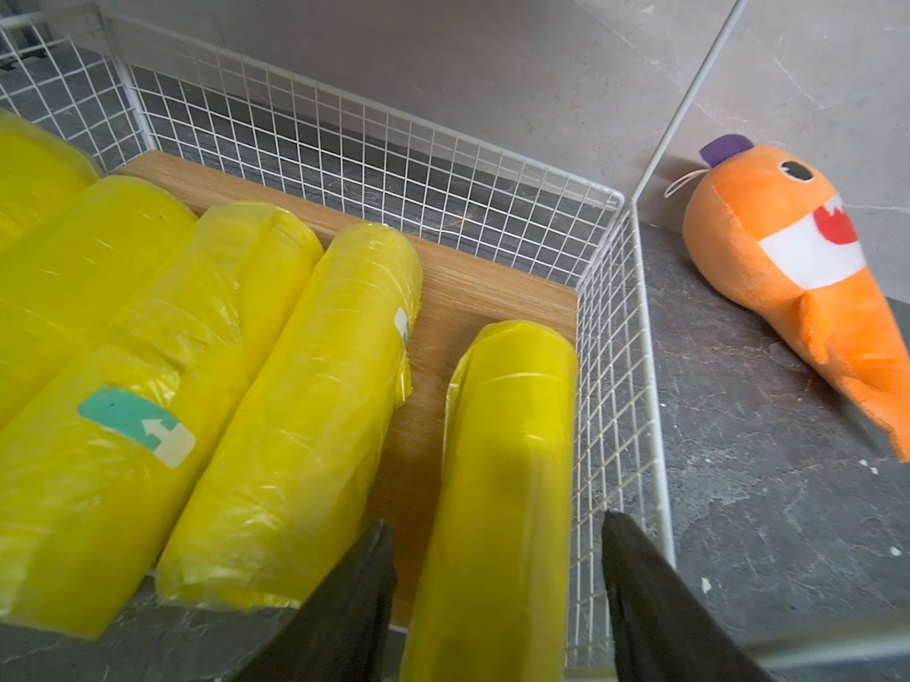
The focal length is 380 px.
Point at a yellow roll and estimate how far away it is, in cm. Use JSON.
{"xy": [270, 519], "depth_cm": 9.7}
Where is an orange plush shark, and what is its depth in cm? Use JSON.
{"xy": [767, 228], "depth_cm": 26.8}
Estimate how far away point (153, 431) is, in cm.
10.7
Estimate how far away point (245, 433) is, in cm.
11.2
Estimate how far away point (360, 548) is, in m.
0.082
